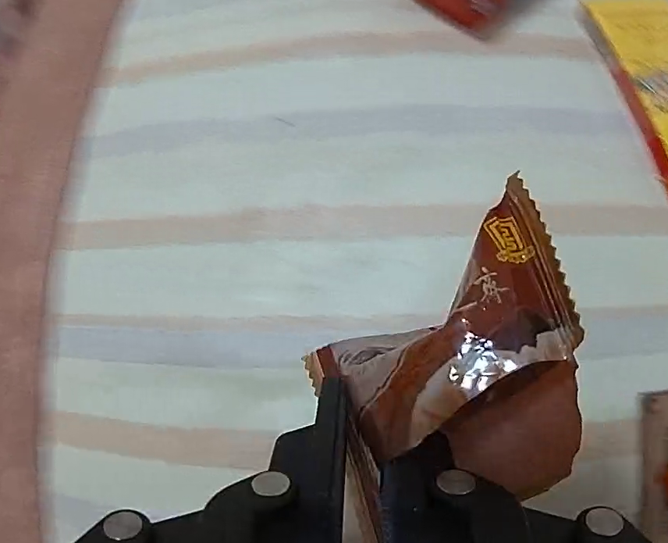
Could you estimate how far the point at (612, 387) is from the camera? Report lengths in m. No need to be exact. about 0.14 m
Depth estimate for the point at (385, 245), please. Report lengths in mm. about 168 mm
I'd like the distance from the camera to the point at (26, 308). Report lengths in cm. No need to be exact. about 18 cm
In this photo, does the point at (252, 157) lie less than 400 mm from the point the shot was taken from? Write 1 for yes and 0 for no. 1
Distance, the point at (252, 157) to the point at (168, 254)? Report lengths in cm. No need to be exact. about 5 cm
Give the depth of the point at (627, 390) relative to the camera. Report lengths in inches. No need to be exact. about 6 in
